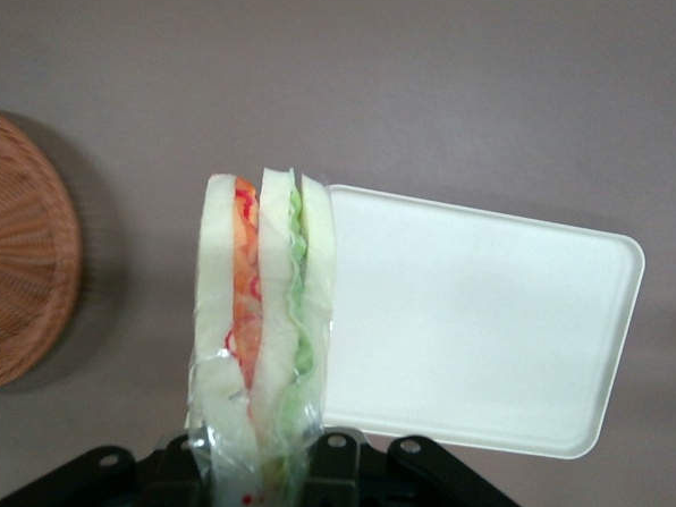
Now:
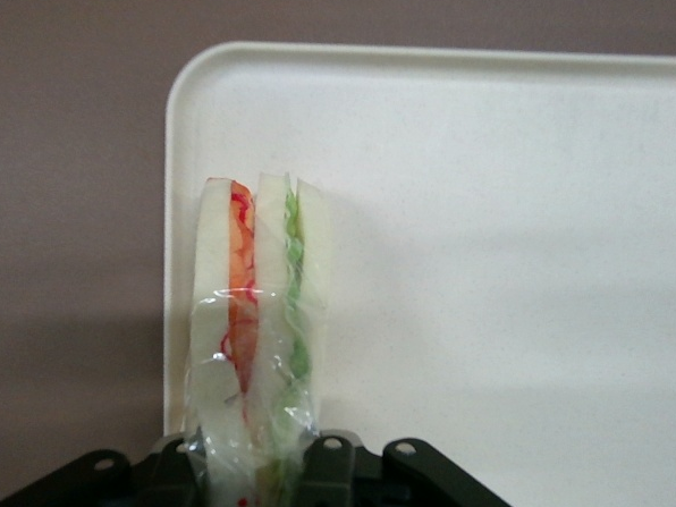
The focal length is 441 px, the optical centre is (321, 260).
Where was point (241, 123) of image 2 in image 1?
[336, 215]
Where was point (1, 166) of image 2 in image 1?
hidden
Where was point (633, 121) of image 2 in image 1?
[509, 239]
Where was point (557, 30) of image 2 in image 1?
[483, 193]
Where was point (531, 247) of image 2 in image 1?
[456, 288]
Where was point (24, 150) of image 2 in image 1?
hidden
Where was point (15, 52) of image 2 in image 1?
[237, 168]
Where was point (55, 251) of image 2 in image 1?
hidden
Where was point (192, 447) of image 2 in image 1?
on the gripper
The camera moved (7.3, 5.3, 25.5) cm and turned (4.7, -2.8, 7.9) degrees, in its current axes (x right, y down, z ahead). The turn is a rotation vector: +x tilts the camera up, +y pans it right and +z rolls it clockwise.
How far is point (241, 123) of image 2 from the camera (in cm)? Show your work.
Match in image 1: (336, 215)
Lens distortion: small
Without the rotation = (336, 215) rotated by (-4.7, 2.8, -7.9) degrees = (354, 248)
Shift in y = 248 - 123 = 125 px
Pixels from centre = 248 - 260 = -12 px
Depth = (focal length * move down - pixels from centre * move ahead) / shift = (441 * 5.3 - (-12) * 25.5) / 125 = (2337.3 - (-306)) / 125 = 2643.3 / 125 = 21.1 cm
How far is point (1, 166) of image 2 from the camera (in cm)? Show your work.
Match in image 1: hidden, so can't triangulate
Depth ≈ 21.3 cm
